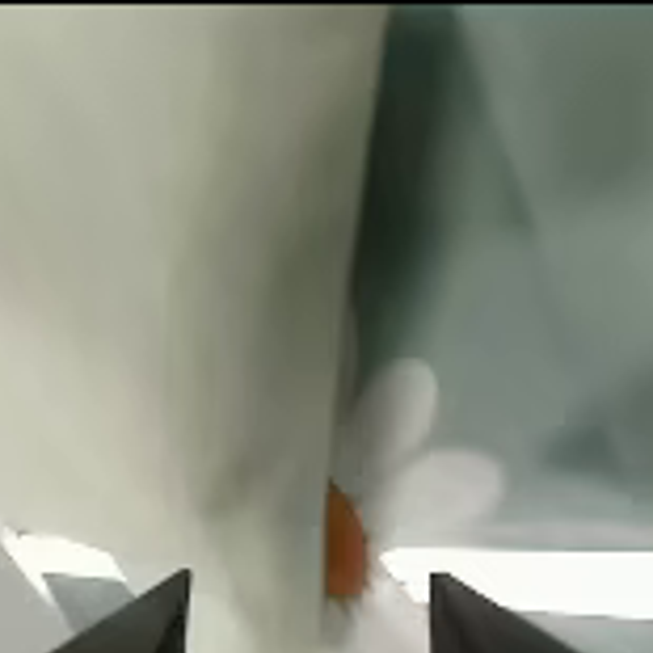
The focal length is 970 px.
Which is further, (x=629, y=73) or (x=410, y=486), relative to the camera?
(x=410, y=486)

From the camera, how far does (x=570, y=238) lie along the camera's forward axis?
0.173 m

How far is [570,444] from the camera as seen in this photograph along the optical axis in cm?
19.4

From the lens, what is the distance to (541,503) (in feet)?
0.678

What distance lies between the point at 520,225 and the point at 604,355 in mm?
29

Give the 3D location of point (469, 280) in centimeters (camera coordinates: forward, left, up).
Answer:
(19.3, -2.8, 0.9)

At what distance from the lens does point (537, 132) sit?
0.556 ft

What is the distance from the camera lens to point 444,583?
185mm

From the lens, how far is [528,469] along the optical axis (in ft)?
0.672

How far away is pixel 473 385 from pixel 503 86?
0.063 metres

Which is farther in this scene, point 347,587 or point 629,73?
point 347,587

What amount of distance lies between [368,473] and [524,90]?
0.352ft

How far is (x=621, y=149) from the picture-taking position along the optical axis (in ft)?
0.527

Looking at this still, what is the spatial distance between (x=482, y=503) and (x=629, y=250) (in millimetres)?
76

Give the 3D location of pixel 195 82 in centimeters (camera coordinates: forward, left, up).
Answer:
(19.3, 2.6, 4.8)

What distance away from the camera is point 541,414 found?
7.71 inches

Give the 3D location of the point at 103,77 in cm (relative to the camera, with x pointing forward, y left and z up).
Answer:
(20.8, 4.7, 5.2)

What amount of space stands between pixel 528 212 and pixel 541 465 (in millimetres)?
56

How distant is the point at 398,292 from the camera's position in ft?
0.678

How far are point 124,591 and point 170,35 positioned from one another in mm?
190

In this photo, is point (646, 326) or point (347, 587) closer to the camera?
point (646, 326)
